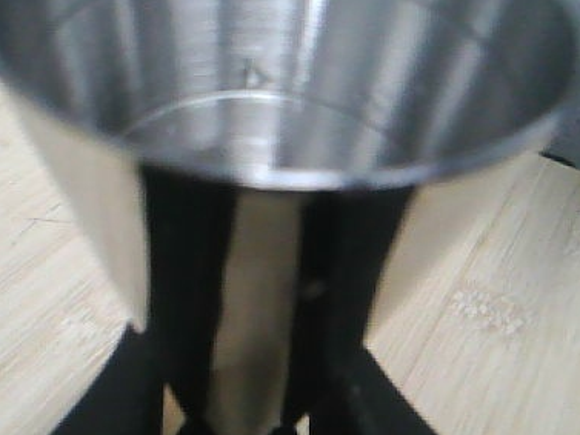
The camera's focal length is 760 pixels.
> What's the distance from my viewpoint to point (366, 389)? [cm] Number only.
9.3
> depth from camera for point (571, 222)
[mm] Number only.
249
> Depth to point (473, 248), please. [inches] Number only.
9.2
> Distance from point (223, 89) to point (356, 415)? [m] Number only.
0.048
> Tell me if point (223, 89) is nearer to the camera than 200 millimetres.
yep
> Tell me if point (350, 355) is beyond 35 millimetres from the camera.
yep
